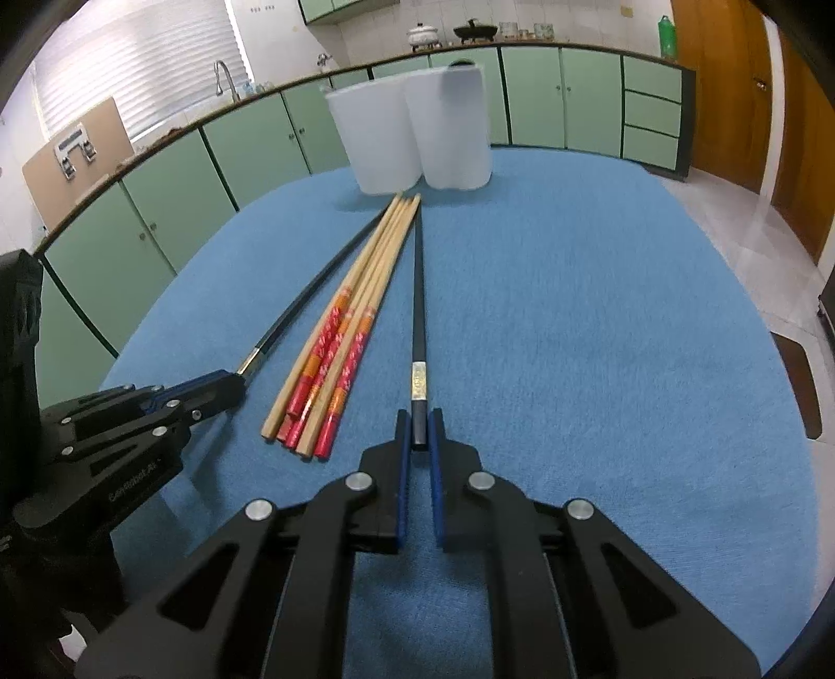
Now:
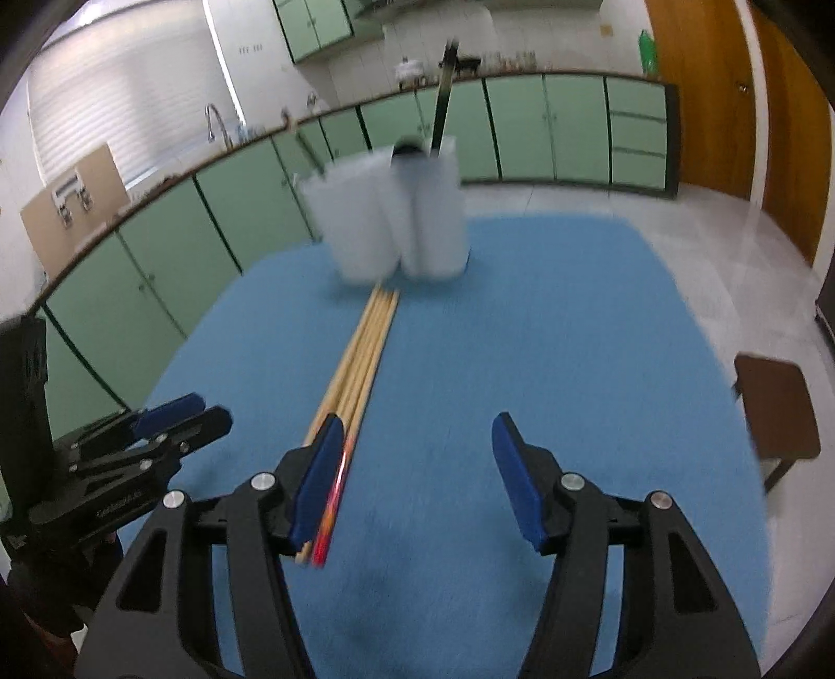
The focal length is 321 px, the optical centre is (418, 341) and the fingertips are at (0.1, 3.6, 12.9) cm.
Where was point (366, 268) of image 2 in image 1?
[386, 181]
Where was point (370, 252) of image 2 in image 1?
[392, 164]
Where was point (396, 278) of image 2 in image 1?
[418, 187]
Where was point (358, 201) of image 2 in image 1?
[384, 109]
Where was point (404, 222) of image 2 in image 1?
[430, 132]
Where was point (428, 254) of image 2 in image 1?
[452, 165]
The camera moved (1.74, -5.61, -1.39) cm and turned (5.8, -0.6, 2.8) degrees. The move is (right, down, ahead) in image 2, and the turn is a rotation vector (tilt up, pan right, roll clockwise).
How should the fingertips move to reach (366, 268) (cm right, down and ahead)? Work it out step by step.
Match in image 1: (386, 181)
Lens distortion: too large to triangulate
Depth ~ 32.5 cm
Right of the camera ~ -5.4 cm
Down from the camera ~ -7.7 cm
From the fingertips = (right, down, depth) - fingertips = (-5.4, -7.7, 32.5) - (0.1, 3.6, 12.9) = (-5.5, -11.3, 19.6) cm
Between the fingers? no
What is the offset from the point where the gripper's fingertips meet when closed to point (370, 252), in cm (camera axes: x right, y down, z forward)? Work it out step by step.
Match in image 1: (392, 164)
Lens distortion: too large to triangulate
Depth ~ 31.1 cm
Right of the camera ~ -4.8 cm
Down from the camera ~ -9.0 cm
From the fingertips = (right, down, depth) - fingertips = (-4.8, -9.0, 31.1) - (0.1, 3.6, 12.9) = (-4.9, -12.6, 18.2) cm
Between the fingers? no
